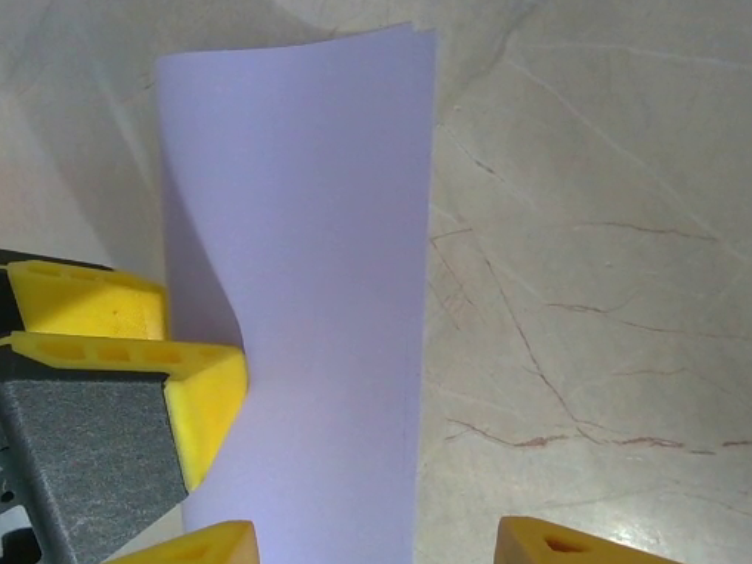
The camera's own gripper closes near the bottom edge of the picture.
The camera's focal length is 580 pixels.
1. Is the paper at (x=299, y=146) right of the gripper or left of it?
left
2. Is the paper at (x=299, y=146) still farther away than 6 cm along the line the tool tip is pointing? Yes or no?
Yes
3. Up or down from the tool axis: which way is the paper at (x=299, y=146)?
Up
